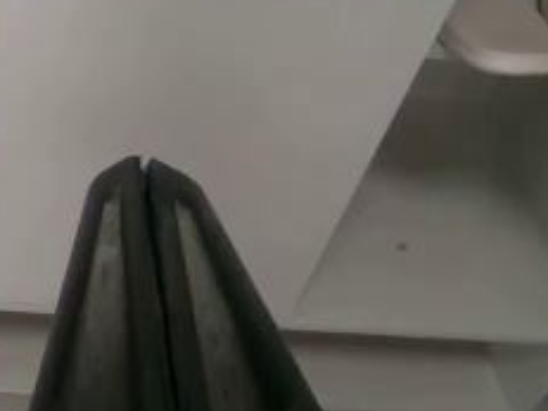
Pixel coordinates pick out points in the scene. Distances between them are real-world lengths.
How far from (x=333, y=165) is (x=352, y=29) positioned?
104 millimetres

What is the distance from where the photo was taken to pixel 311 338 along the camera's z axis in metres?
0.801

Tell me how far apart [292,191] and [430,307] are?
22.1 cm

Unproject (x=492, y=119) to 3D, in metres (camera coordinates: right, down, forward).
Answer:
(0.211, -0.086, 0.860)

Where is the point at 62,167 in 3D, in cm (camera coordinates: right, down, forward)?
(-13.4, -2.4, 47.2)

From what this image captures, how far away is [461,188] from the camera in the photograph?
78.7 cm

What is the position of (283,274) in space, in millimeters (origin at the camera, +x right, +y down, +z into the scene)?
(3, 53, 599)

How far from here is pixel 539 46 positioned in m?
0.552

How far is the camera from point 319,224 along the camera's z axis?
0.562m

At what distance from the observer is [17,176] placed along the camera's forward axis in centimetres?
46.9

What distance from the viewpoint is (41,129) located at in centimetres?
44.6

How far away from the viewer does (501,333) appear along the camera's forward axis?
69.6 cm

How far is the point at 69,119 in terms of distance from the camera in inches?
17.56

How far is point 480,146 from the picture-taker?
830 millimetres
